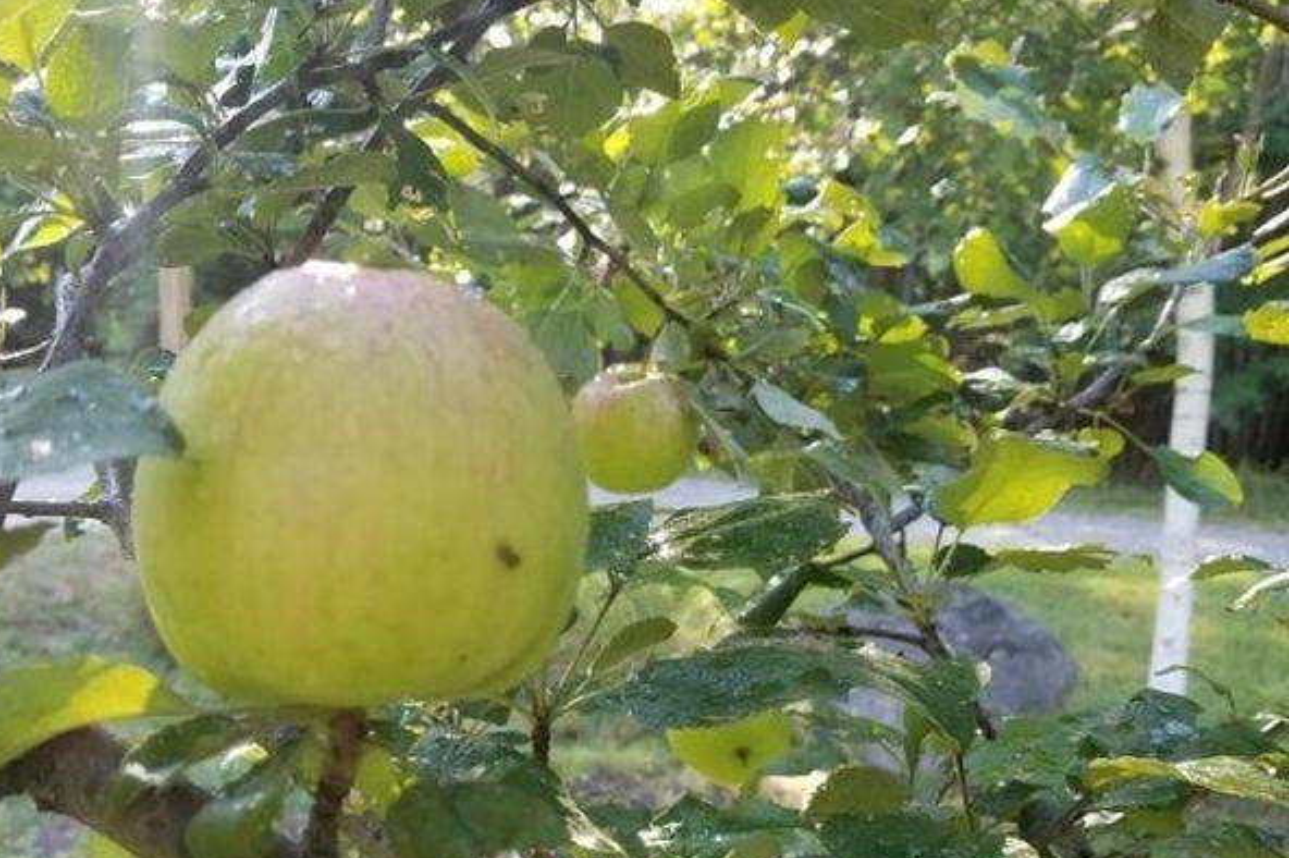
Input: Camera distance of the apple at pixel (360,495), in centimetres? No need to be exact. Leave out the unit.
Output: 39
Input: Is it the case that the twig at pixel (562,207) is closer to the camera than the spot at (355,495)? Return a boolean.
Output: False
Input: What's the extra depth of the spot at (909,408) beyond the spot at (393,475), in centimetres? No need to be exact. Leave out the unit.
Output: 35
